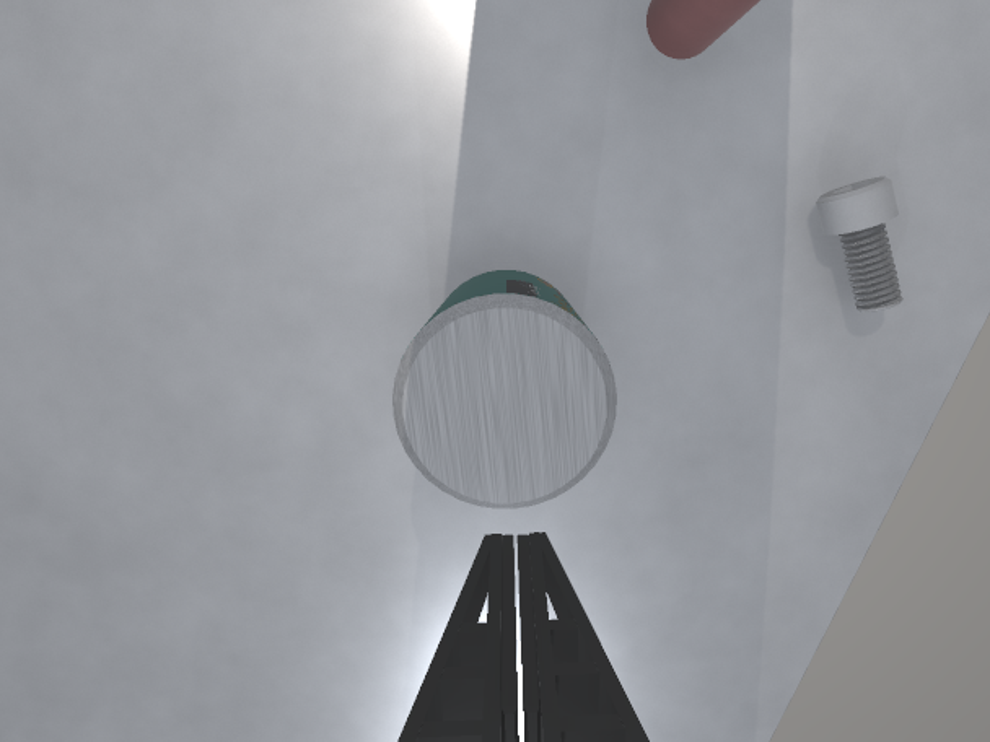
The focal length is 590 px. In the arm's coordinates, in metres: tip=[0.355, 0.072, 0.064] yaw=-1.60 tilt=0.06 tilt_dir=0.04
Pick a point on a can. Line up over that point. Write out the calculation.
Can: pixel (505, 394)
Going straight down, the gripper lands at: (512, 409)
Offset right in the image ≈ -0.002 m
Offset up in the image ≈ 0.005 m
Image right, in the arm's axes = (cos(yaw), sin(yaw)) = (cos(-1.60), sin(-1.60)) = (-0.029, -1.000)
Image up, in the arm's axes = (-sin(yaw), cos(yaw)) = (1.000, -0.029)
Move = offset right × image right + offset up × image up = -0.002 × (-0.029, -1.000) + 0.005 × (1.000, -0.029) = (0.005, 0.002) m
New position = tip + move = (0.355, 0.072) + (0.005, 0.002) = (0.360, 0.074) m
Length of the move = √(0.005² + 0.002²) = 0.005 m
Lined up before moving (within 0.02 m)? 0.005 < 0.02, so yes
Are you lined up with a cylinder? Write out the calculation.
Cylinder: pixel (707, 2)
Going straight down, the gripper lands at: (512, 409)
Offset right in the image ≈ 0.073 m
Offset up in the image ≈ 0.134 m
Image right, in the arm's axes = (cos(yaw), sin(yaw)) = (cos(-1.60), sin(-1.60)) = (-0.029, -1.000)
Image up, in the arm's axes = (-sin(yaw), cos(yaw)) = (1.000, -0.029)
Move = offset right × image right + offset up × image up = 0.073 × (-0.029, -1.000) + 0.134 × (1.000, -0.029) = (0.132, -0.077) m
New position = tip + move = (0.355, 0.072) + (0.132, -0.077) = (0.487, -0.005) m
Length of the move = √(0.132² + (-0.077)²) = 0.153 m
Lined up (within 0.02 m)? 0.153 ≥ 0.02, so no
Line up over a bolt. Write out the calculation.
Bolt: pixel (865, 240)
Going straight down, the gripper lands at: (512, 409)
Offset right in the image ≈ 0.163 m
Offset up in the image ≈ 0.048 m
Image right, in the arm's axes = (cos(yaw), sin(yaw)) = (cos(-1.60), sin(-1.60)) = (-0.029, -1.000)
Image up, in the arm's axes = (-sin(yaw), cos(yaw)) = (1.000, -0.029)
Move = offset right × image right + offset up × image up = 0.163 × (-0.029, -1.000) + 0.048 × (1.000, -0.029) = (0.043, -0.164) m
New position = tip + move = (0.355, 0.072) + (0.043, -0.164) = (0.398, -0.092) m
Length of the move = √(0.043² + (-0.164)²) = 0.170 m
Lined up before moving (within 0.02 m)? 0.170 ≥ 0.02, so no
